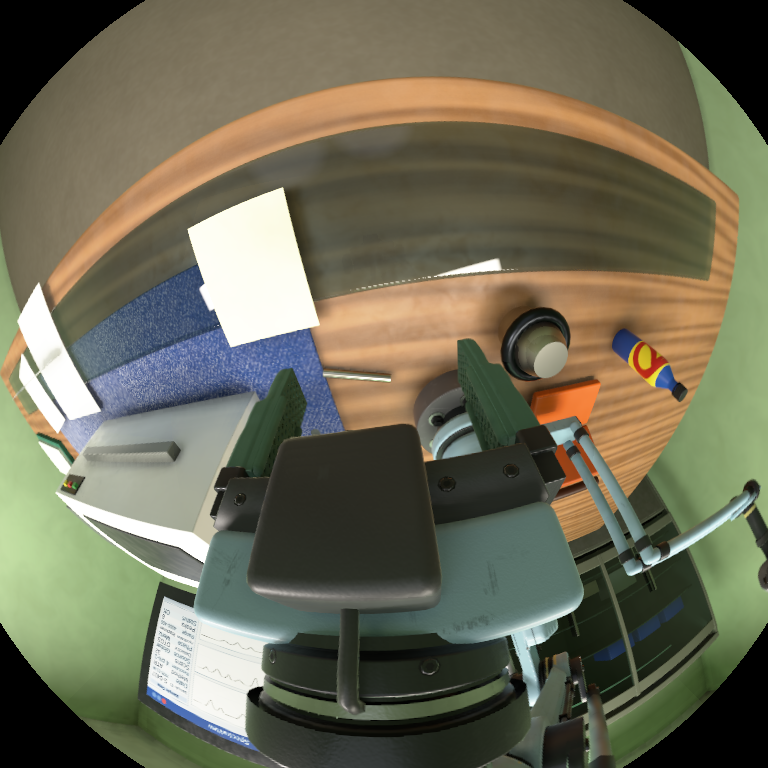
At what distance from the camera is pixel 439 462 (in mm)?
72

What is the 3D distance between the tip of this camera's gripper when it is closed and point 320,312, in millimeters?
228

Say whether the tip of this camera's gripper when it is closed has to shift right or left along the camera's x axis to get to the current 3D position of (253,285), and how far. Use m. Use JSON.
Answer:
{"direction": "left", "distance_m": 0.159}

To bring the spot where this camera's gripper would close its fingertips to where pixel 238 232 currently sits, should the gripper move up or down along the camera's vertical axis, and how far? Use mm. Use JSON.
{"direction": "up", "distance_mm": 175}

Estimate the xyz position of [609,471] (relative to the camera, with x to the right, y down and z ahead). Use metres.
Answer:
(0.314, 0.122, 0.274)

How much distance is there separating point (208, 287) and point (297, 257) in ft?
0.44

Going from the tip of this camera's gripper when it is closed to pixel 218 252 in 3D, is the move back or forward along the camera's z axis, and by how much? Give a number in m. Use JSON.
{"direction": "forward", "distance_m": 0.111}

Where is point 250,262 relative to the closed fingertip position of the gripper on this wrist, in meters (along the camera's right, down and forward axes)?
(-0.159, -0.142, 0.124)

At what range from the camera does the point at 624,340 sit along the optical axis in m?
0.35

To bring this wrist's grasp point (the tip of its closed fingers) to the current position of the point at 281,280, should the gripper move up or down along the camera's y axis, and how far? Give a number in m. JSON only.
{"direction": "up", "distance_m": 0.120}

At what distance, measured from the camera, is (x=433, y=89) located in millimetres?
181

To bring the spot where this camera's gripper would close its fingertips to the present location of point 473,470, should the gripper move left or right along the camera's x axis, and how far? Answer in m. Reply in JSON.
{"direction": "right", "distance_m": 0.028}

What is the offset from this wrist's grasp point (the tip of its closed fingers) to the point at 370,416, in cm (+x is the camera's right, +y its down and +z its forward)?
(-1.9, 6.1, 30.2)

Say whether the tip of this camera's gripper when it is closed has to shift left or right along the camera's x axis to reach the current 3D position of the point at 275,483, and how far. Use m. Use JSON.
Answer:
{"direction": "left", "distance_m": 0.017}

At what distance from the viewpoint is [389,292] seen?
0.34 metres

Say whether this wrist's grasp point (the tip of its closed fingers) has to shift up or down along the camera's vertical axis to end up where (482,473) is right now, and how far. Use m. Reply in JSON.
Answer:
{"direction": "down", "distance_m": 0.030}

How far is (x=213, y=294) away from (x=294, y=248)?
0.13 meters

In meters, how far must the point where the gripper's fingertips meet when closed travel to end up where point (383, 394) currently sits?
0.28

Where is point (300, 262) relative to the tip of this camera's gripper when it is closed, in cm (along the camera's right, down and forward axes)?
(-9.4, -13.7, 13.1)

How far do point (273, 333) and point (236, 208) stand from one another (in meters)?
0.17
